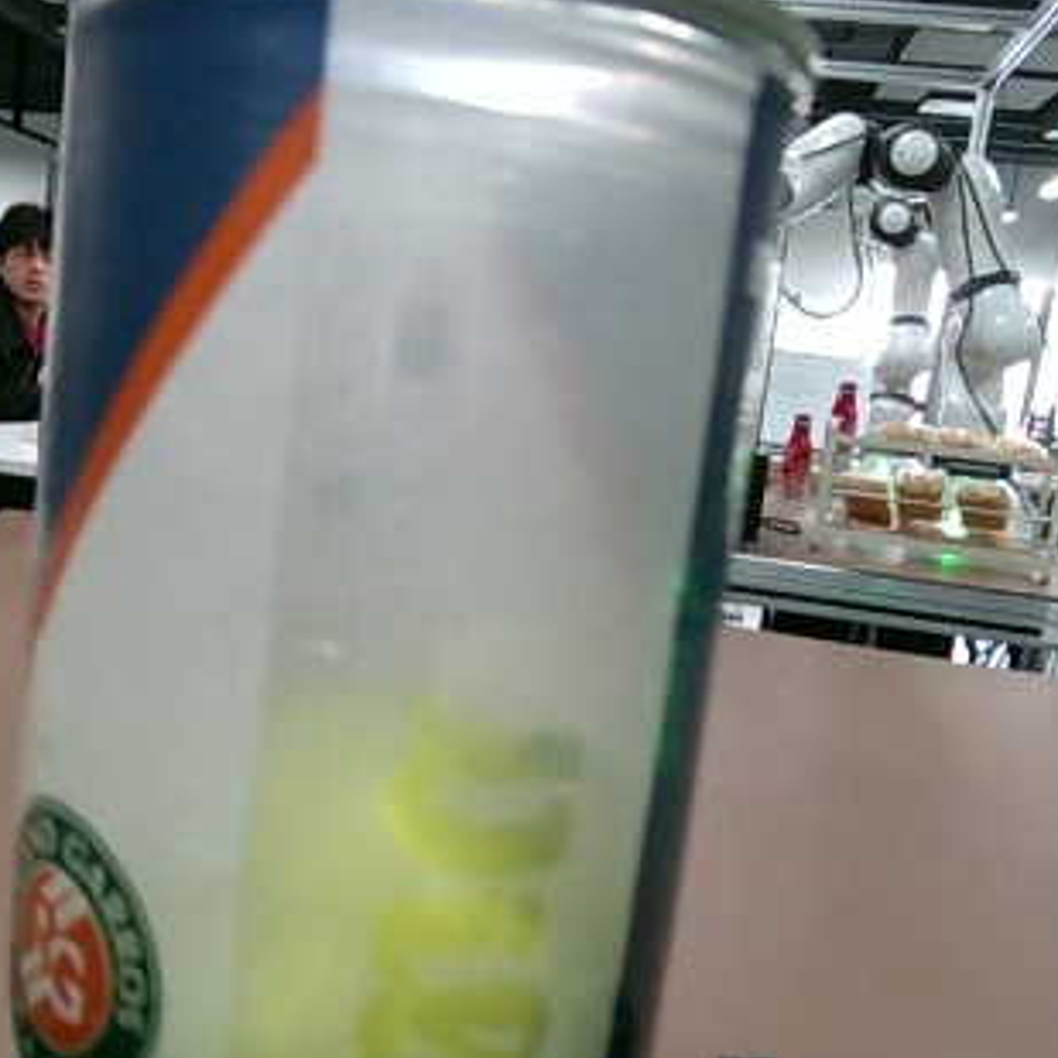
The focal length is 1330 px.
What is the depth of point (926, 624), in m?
1.64
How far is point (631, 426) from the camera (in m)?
0.10
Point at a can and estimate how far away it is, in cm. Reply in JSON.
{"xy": [419, 183], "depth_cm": 9.5}
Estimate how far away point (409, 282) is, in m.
0.10
